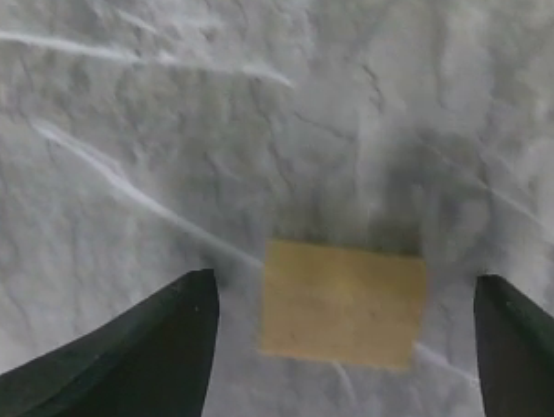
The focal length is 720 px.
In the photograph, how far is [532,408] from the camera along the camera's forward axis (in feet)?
0.296

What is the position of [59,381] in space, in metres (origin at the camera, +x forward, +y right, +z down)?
(0.093, -0.027, 0.021)

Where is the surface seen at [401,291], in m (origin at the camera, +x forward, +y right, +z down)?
(0.144, 0.025, 0.017)

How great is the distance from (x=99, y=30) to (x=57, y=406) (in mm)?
71

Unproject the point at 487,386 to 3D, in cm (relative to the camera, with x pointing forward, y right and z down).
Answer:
(12.6, 3.8, 3.2)

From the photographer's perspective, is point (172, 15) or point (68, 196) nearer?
point (172, 15)

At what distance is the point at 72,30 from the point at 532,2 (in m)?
0.080

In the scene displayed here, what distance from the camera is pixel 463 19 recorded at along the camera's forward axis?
12.1 cm

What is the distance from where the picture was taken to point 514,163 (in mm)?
134

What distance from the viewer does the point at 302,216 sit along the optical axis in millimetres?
146

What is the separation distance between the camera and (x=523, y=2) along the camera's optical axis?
0.388 ft

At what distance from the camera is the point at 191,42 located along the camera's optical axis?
129 mm

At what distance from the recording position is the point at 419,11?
12.1 centimetres

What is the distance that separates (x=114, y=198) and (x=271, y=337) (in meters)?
0.042

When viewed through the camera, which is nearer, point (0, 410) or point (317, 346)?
point (0, 410)

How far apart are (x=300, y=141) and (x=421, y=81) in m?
0.026

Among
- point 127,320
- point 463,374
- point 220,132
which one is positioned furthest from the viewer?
point 463,374

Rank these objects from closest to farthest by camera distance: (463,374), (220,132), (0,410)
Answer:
(0,410), (220,132), (463,374)

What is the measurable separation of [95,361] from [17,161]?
0.202ft

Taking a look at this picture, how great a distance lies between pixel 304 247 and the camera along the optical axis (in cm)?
14.8

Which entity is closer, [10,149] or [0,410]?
[0,410]

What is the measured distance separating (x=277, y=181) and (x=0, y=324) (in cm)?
7.4

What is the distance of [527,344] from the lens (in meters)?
0.097
